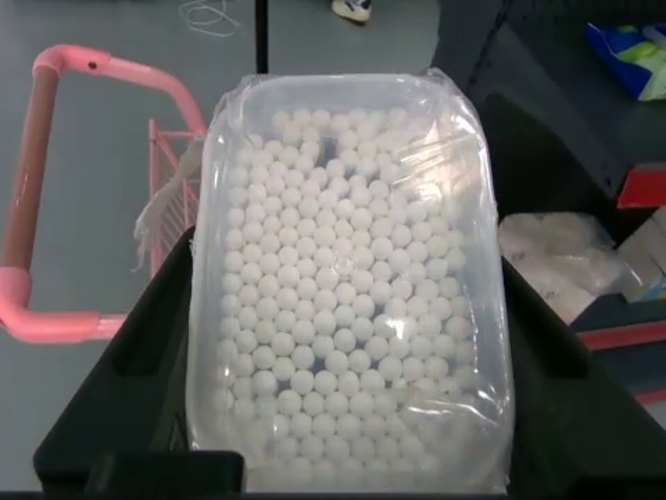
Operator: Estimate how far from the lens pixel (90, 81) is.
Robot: 180.1 centimetres.
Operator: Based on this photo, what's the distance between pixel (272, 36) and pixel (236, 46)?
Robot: 19.8 centimetres.
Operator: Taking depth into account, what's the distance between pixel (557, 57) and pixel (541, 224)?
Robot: 29.1 centimetres.
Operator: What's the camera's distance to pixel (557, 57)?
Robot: 61.0 centimetres.
